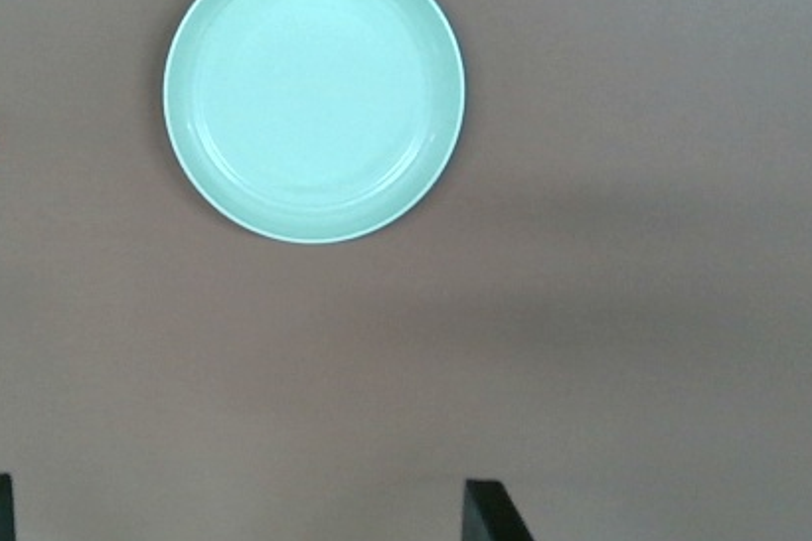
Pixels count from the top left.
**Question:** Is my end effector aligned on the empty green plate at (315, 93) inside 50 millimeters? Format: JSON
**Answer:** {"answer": false}

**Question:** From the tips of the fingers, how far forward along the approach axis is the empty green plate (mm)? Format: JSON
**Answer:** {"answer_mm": 375}

